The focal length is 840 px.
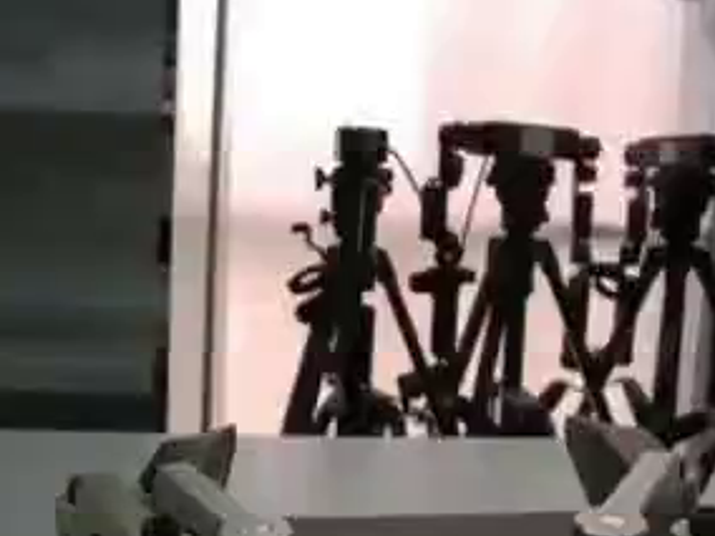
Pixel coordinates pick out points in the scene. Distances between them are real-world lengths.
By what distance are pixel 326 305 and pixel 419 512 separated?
731 millimetres

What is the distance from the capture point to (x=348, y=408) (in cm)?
114.5

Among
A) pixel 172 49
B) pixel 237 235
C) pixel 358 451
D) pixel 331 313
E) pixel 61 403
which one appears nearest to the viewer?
pixel 358 451

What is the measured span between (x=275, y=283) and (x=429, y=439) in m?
0.98

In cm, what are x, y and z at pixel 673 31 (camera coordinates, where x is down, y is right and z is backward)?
(-48.8, 65.3, -169.5)

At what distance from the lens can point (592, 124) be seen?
5.574 feet

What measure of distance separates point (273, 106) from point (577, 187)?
0.60m

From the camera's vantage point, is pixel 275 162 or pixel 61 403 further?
pixel 275 162

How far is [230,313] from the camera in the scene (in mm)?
1586

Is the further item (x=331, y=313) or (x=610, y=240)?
(x=610, y=240)

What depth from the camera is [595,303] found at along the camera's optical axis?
146.1cm

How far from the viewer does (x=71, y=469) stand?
541mm

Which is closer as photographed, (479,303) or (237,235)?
(479,303)

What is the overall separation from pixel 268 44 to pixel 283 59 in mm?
39

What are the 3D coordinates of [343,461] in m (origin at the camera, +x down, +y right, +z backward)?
(0.135, -0.009, -0.583)

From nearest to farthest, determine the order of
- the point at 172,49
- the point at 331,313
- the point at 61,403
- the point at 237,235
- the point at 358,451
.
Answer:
the point at 358,451 < the point at 172,49 < the point at 331,313 < the point at 61,403 < the point at 237,235

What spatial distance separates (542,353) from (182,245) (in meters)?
0.76

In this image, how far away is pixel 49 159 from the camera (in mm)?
1398

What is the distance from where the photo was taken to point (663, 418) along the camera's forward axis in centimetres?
129.1

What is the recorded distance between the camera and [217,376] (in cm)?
156.9

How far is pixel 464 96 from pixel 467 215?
1.227 ft

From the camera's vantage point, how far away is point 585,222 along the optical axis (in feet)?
4.55

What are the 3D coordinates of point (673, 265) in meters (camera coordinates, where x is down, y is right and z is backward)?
(-0.004, 0.505, -1.312)
